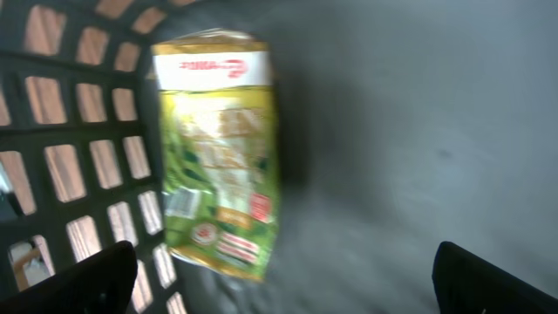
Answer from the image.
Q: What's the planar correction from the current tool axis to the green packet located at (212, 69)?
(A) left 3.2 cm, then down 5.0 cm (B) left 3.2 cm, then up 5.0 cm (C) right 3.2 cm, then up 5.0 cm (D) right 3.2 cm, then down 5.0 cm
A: B
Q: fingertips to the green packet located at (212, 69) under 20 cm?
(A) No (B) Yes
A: B
